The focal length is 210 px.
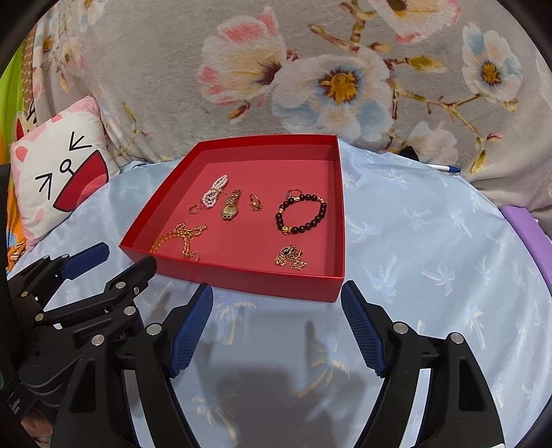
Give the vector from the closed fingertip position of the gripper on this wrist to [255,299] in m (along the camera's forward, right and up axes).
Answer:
(0.067, -0.022, -0.029)

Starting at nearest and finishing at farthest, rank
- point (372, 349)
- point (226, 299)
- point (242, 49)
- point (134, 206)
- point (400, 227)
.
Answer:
point (372, 349) < point (226, 299) < point (400, 227) < point (242, 49) < point (134, 206)

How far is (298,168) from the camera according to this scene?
1.073 feet

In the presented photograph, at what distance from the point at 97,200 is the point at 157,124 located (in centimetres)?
23.0

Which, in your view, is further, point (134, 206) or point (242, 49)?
point (134, 206)

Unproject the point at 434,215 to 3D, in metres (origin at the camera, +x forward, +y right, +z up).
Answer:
(0.240, 0.220, 0.023)

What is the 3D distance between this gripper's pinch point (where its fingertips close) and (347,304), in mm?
43

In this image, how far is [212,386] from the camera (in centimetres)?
13.5

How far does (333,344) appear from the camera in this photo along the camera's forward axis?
0.522 ft

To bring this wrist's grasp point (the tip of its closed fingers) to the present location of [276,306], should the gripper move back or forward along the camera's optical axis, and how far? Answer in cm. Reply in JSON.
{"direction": "forward", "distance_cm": 6.1}

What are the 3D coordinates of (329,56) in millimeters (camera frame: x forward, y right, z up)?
(249, 83, 282)

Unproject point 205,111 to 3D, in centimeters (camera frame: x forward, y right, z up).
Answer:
(37.6, -14.9, 25.0)

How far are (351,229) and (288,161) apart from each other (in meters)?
0.164

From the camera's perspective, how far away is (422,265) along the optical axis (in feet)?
0.673

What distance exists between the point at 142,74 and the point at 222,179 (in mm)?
332

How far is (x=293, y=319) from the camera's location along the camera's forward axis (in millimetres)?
180

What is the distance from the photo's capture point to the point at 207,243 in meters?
0.252

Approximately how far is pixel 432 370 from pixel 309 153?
0.330 metres

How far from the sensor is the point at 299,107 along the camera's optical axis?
34.4cm

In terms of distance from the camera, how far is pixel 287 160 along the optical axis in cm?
34.6

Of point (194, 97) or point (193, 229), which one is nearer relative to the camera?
point (193, 229)

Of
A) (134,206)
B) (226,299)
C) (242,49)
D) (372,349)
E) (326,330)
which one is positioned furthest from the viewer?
(134,206)

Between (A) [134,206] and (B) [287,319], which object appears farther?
(A) [134,206]

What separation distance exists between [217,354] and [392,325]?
146 millimetres

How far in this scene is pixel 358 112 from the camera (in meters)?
0.325

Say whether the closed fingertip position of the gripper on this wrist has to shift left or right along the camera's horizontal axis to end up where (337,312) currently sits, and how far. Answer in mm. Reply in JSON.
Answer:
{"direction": "right", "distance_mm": 54}

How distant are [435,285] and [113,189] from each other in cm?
60.1
